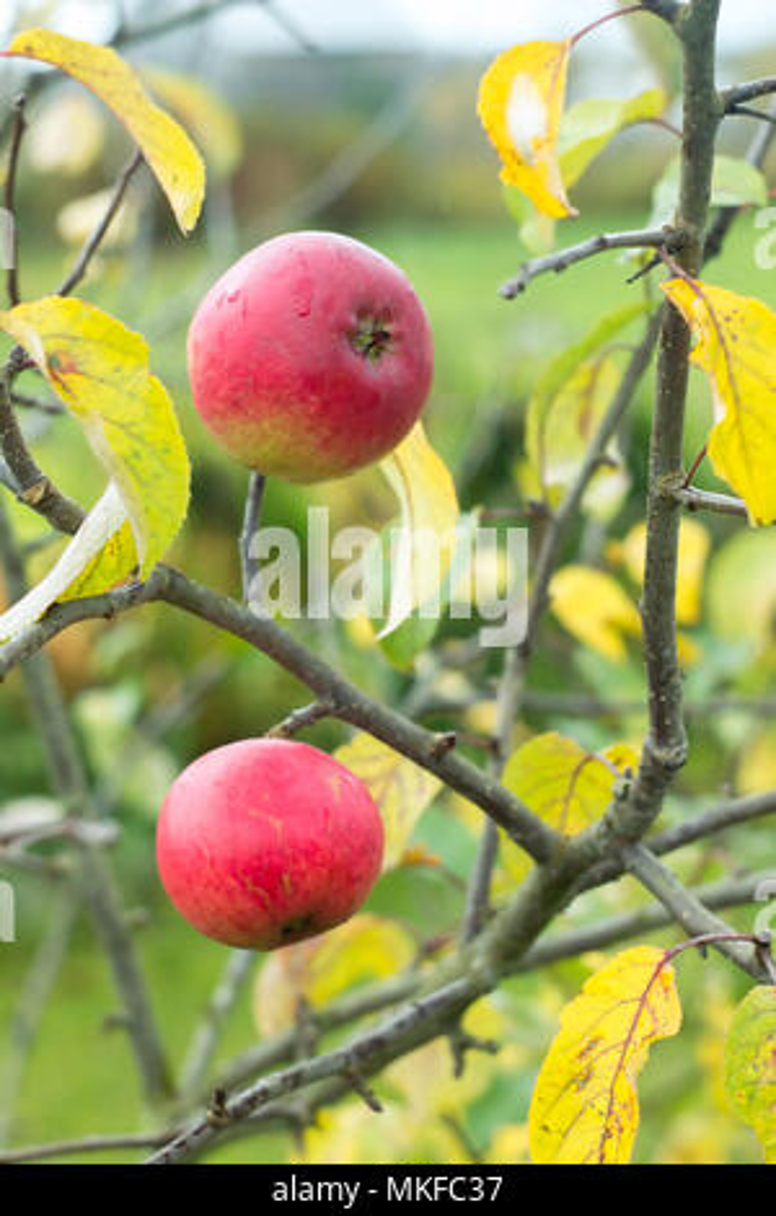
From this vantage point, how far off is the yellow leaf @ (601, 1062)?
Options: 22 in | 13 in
22 in
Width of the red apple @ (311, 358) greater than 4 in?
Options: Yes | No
No
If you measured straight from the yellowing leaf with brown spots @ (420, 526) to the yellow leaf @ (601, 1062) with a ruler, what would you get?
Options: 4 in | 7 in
7 in
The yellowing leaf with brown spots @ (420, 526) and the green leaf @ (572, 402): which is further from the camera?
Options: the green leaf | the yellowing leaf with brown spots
the green leaf
